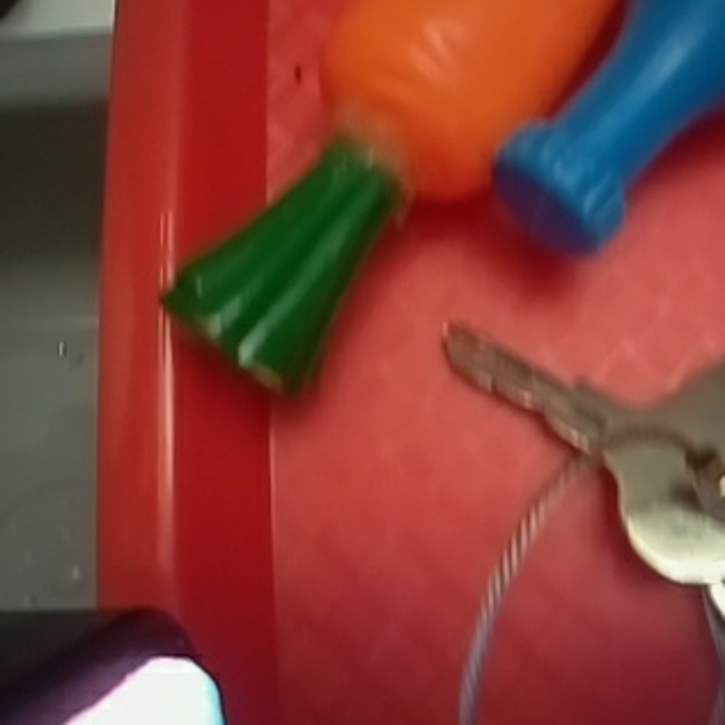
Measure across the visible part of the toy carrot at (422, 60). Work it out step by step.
True span ≈ 2.6 cm
Edges: (351, 3), (511, 130)
Span in pixels = √((511 - 351)² + (130 - 3)²) = 204 px
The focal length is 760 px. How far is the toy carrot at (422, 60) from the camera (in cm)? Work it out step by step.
Distance = focal length × true span / span in pixels = 760 × 2.6 / 204 = 9.7 cm
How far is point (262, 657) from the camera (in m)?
0.100
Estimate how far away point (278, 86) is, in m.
0.117
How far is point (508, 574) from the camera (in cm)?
10.3
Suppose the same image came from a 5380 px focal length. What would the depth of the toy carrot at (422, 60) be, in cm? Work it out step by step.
Distance = focal length × true span / span in pixels = 5380 × 2.6 / 204 = 68.6 cm
